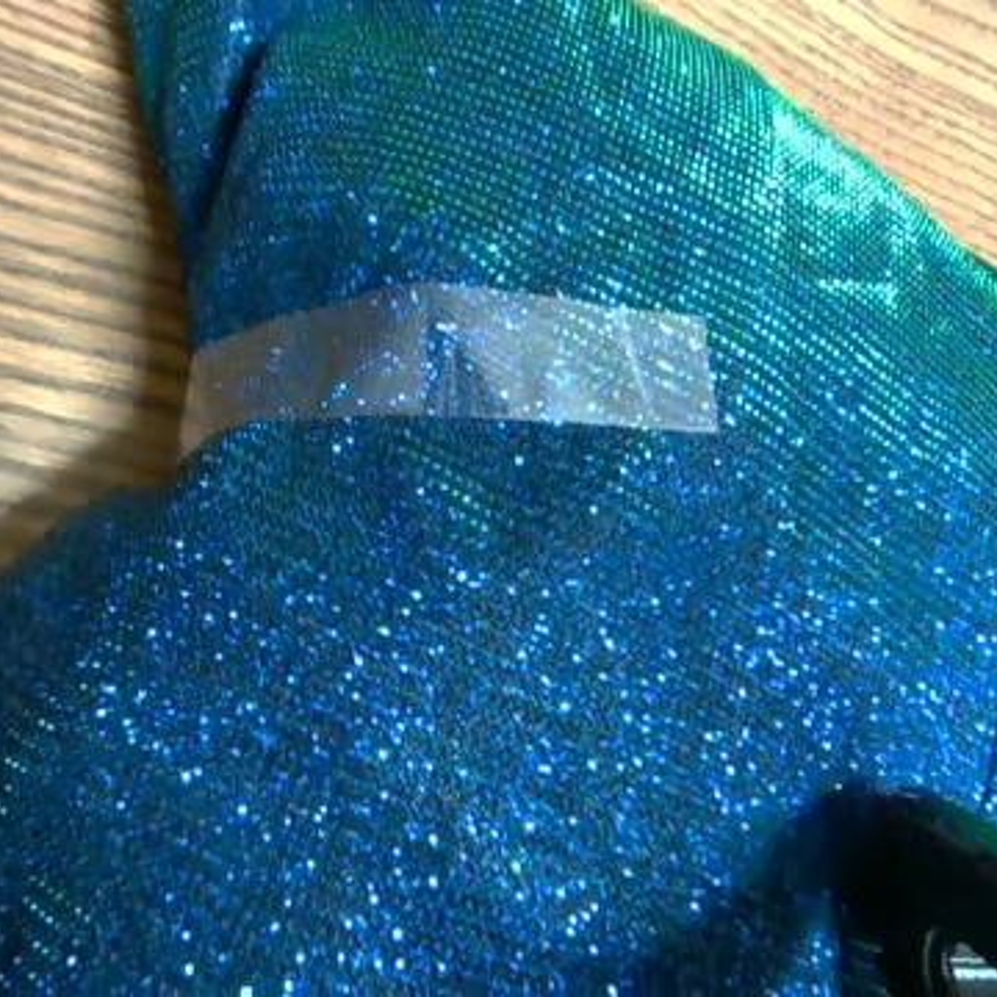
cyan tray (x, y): Cyan tray not found.
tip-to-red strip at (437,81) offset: Not found.
lateral and vertical fingertip move to the tape strip at (444,366): Right by 0.001 m, up by 0.042 m.
